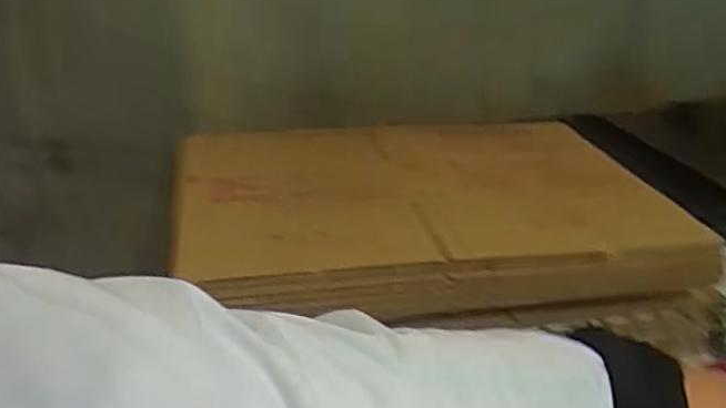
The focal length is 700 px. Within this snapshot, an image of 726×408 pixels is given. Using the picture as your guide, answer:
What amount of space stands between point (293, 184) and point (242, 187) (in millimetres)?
58

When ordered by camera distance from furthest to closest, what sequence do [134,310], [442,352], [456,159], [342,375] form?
[456,159]
[442,352]
[342,375]
[134,310]

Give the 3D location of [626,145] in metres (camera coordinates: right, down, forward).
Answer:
(0.429, -0.095, 1.153)

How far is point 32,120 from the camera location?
95.4cm

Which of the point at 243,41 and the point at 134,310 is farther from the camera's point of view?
the point at 243,41

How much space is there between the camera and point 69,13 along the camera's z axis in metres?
0.915

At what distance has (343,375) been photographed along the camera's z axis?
29.8cm

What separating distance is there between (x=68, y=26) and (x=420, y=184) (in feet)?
1.706

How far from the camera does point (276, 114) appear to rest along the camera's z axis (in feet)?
3.600

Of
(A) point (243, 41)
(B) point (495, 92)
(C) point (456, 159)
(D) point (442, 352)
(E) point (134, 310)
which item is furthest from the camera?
(B) point (495, 92)

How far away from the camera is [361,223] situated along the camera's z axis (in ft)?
2.285

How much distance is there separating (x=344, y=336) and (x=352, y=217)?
15.50 inches

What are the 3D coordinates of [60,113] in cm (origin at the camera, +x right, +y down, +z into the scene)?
(-41.5, -12.4, 95.1)

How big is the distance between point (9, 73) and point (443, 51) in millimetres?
600

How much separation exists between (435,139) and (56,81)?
1.721 feet

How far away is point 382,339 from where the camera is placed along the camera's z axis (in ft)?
1.076

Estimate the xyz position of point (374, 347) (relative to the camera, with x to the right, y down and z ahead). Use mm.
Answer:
(5, 66, 321)

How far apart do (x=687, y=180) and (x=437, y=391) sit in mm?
837

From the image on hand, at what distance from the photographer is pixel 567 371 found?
0.364 metres

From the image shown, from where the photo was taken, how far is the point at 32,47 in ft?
3.079

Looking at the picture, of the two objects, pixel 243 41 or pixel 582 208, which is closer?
pixel 582 208

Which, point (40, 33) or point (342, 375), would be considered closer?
point (342, 375)

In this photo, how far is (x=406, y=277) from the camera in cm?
64.2
